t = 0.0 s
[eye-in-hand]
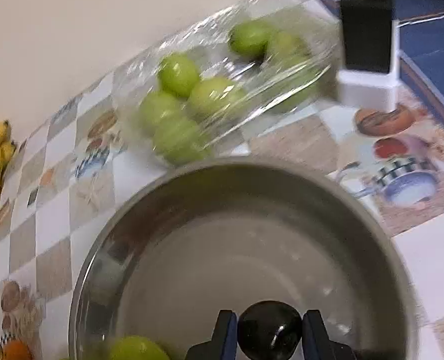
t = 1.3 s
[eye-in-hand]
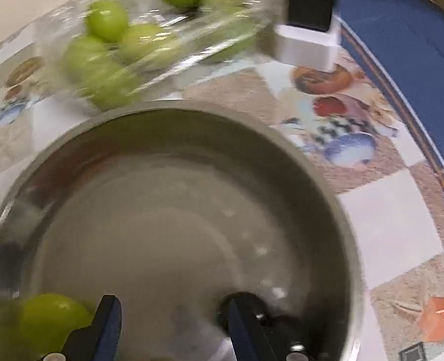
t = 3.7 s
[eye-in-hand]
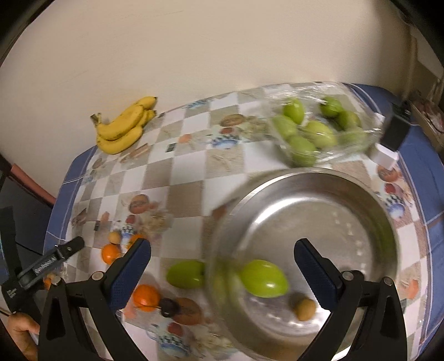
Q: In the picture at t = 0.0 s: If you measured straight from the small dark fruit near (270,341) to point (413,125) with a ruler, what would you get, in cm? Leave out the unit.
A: 20.2
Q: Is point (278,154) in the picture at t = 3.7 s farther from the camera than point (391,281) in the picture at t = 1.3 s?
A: yes
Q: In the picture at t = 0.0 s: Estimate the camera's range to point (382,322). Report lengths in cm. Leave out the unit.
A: 13.9
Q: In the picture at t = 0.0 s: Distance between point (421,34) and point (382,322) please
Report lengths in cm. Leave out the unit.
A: 30.2
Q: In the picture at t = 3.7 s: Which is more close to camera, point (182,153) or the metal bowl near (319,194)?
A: metal bowl near (319,194)
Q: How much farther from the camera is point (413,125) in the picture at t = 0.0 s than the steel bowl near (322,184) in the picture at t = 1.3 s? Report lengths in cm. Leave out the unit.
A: 5.5
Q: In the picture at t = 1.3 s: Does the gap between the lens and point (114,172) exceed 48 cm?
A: no
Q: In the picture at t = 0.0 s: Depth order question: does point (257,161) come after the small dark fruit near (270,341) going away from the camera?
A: yes
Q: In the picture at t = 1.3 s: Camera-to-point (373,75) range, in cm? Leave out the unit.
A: 22.5
